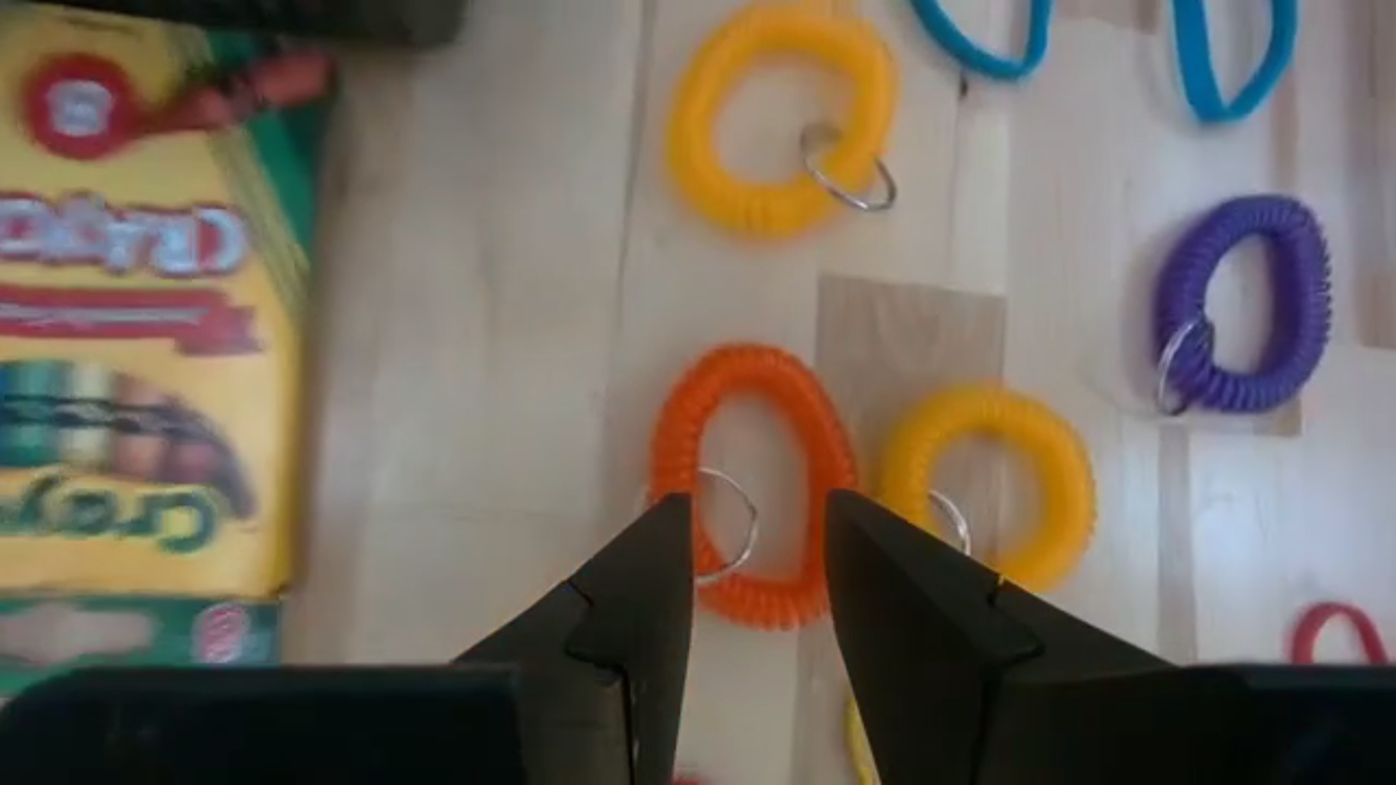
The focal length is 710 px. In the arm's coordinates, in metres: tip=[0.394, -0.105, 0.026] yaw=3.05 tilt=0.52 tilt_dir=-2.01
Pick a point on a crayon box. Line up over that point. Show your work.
Crayon box: pixel (131, 373)
Where the gripper would land: (718, 516)
Offset right in the picture: about -0.103 m
Offset up in the picture: about 0.024 m
Picture right, in the arm's axes = (cos(yaw), sin(yaw)) = (cos(3.05), sin(3.05)) = (-0.996, 0.091)
Picture up, in the arm's axes = (-sin(yaw), cos(yaw)) = (-0.091, -0.996)
Move = offset right * picture right + offset up * picture up = -0.103 * (-0.996, 0.091) + 0.024 * (-0.091, -0.996) = (0.100, -0.033) m
New position = tip + move = (0.394, -0.105) + (0.100, -0.033) = (0.494, -0.138) m
Length of the move = sqrt(0.100^2 + (-0.033)^2) = 0.105 m
Lined up to begin with (within 0.02 m)? 0.105 >= 0.02, so no
